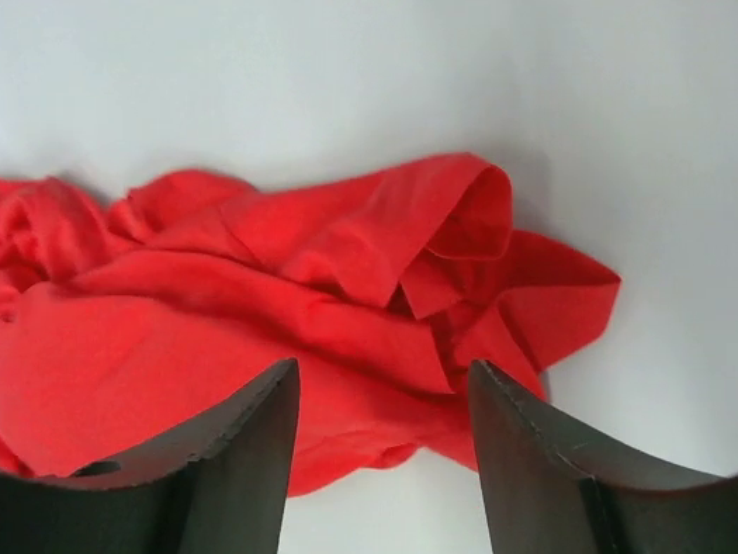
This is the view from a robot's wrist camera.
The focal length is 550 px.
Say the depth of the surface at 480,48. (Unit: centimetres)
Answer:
28.6 centimetres
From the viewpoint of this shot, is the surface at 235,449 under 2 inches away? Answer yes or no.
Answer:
No
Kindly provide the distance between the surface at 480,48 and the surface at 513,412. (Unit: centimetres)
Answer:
23.5 centimetres
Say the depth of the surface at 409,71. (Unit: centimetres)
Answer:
30.5 centimetres
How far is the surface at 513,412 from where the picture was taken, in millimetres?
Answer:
101 millimetres
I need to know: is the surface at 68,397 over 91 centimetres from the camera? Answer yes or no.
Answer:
No
